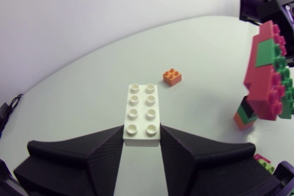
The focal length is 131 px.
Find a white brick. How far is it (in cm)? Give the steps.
Pixel: (142, 112)
Endpoints: (125, 111), (159, 112)
Apparent size = √((159 - 125)² + (112 - 111)²) = 34 px
Actual size ≈ 3.1 cm
Distance from the camera = focal length · actual size / apparent size = 131 · 3.1 / 34 = 11.9 cm
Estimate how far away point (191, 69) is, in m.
0.316
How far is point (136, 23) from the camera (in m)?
0.582
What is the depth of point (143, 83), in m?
0.318
